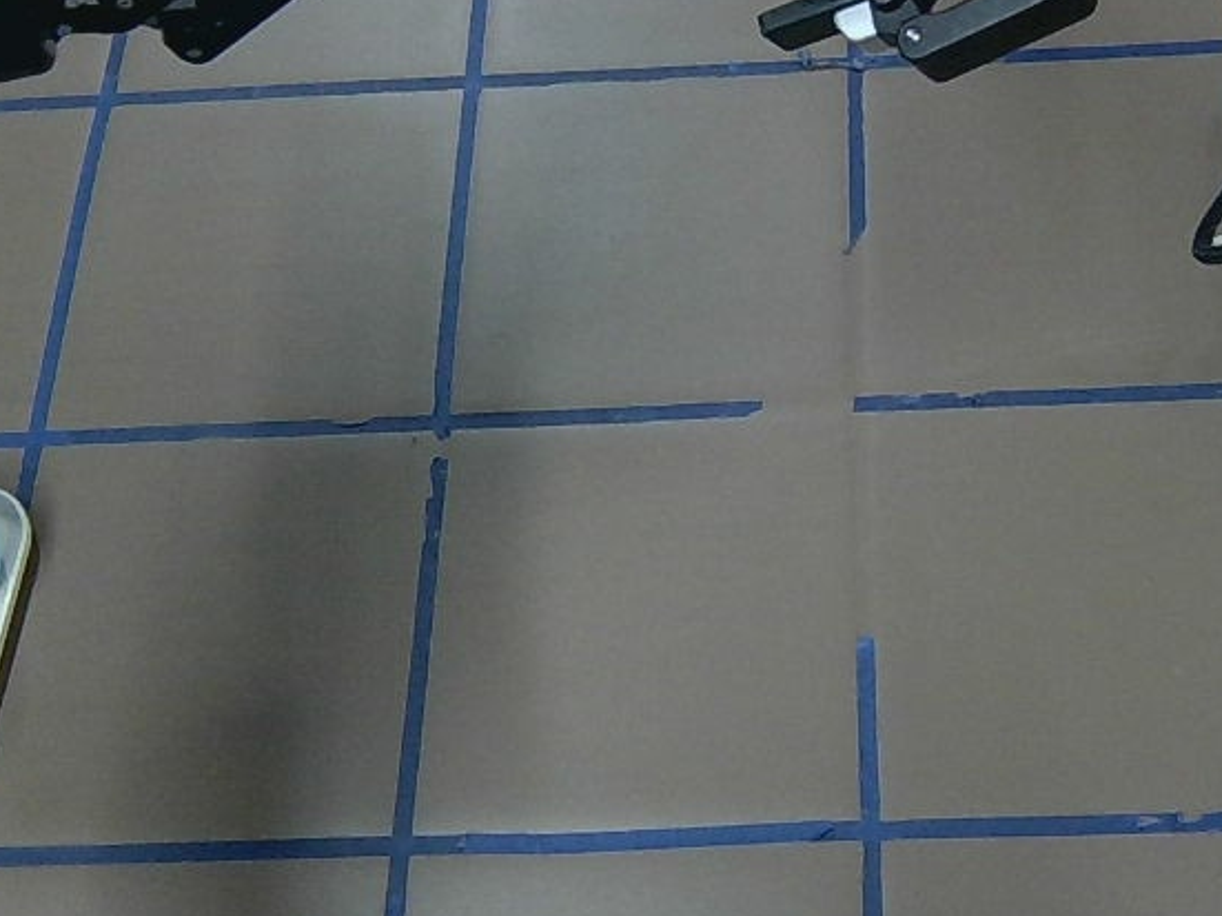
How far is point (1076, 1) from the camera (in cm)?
47.5
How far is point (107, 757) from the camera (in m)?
0.825
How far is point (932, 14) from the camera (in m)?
0.476
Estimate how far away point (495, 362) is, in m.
0.908
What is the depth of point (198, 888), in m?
0.794
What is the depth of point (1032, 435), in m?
0.869
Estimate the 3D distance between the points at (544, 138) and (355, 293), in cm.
15.2
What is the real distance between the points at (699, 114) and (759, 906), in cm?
48.5
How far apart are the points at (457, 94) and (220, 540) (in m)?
0.319
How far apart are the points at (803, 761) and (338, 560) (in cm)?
28.6
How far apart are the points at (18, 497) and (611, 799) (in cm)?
38.9
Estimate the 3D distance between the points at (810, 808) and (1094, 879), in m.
0.146
